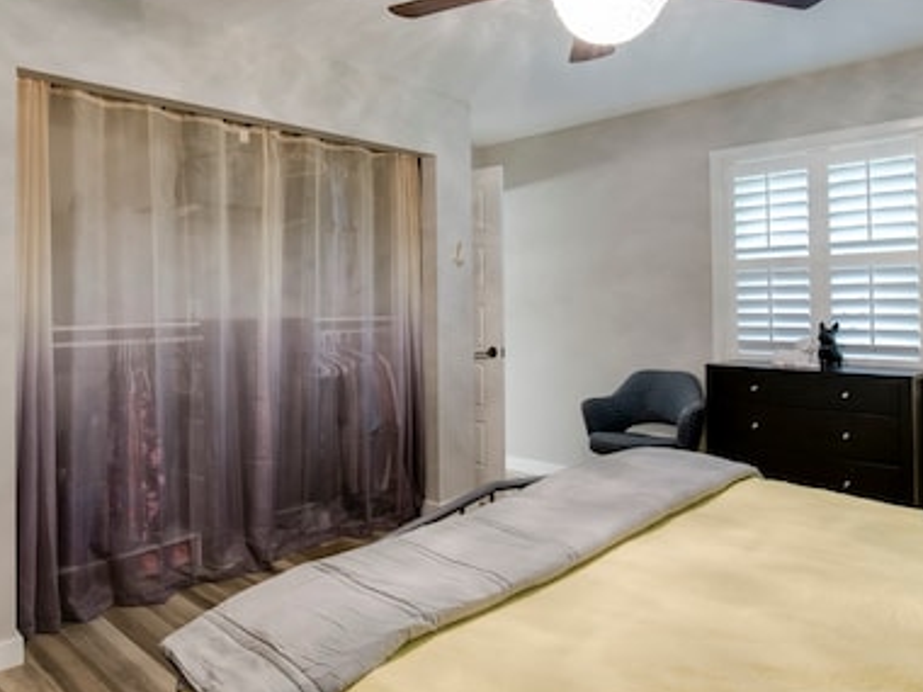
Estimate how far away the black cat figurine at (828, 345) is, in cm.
338.9
